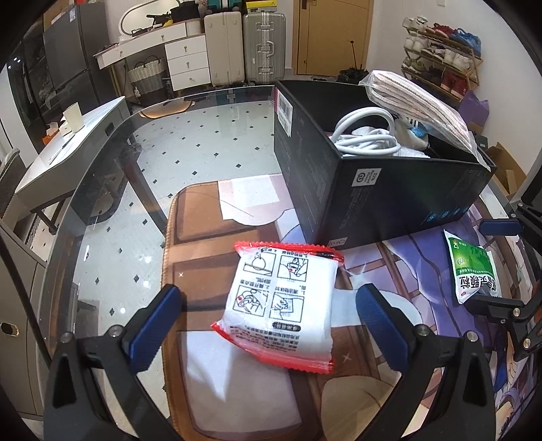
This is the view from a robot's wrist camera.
the printed mat near [203, 244] observed depth (millimeters) = 131
the red-edged white sachet near [281, 305] observed depth (millimeters) = 86
the spot at [209, 102] depth value (millimeters) = 337
estimated depth of the spot at [128, 339] (millimeters) = 55
